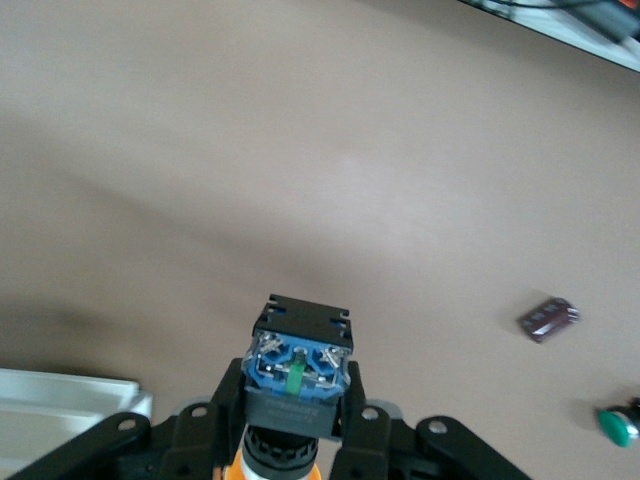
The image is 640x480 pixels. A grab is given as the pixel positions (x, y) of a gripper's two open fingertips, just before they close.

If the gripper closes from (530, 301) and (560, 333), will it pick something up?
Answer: Yes

